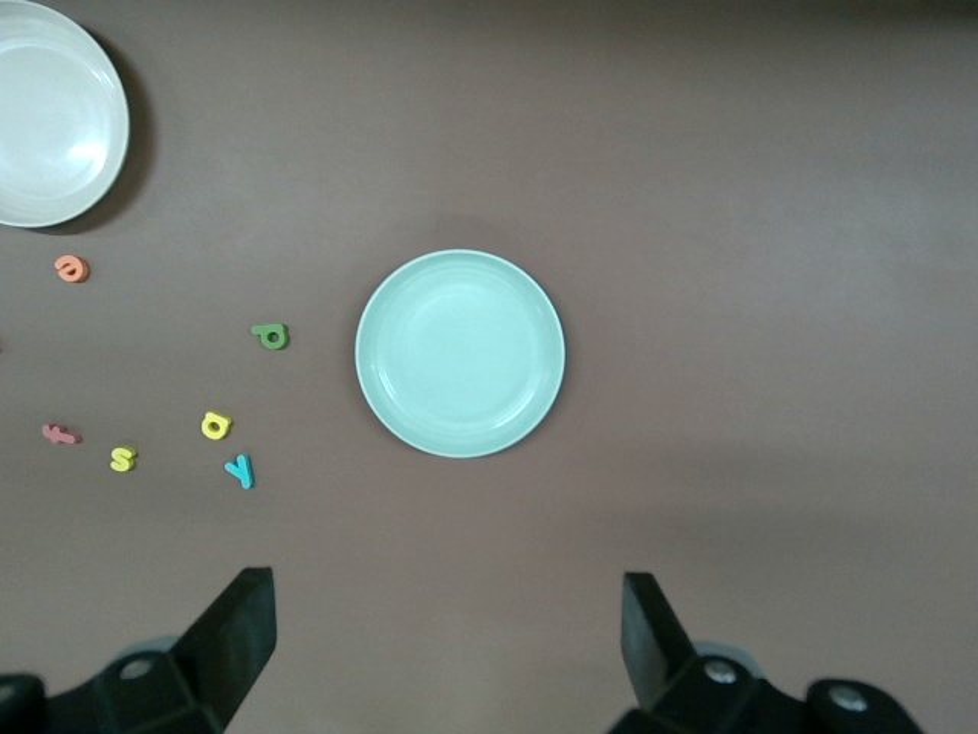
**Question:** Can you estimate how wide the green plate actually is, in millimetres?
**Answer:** To fit around the green plate, the fingers should spread 201 millimeters.

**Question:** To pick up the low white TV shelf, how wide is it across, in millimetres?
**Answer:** I'd need a view that shows the low white TV shelf, and this one doesn't.

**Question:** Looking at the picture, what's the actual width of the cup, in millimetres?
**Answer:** I can't see the cup here.

